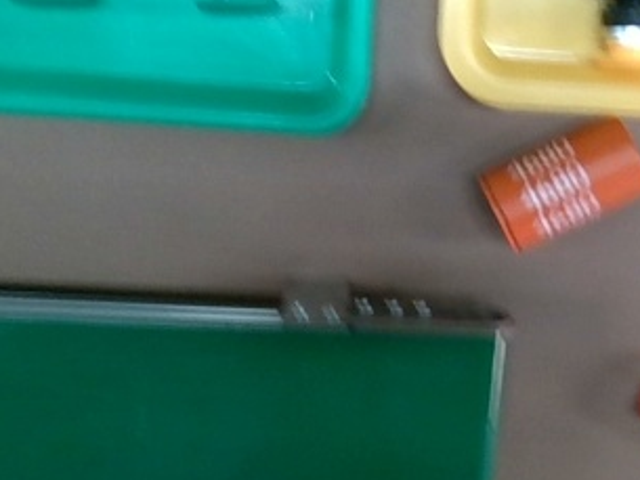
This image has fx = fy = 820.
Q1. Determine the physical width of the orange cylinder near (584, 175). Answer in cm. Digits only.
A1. 4.8

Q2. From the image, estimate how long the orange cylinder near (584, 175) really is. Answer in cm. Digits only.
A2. 8.2

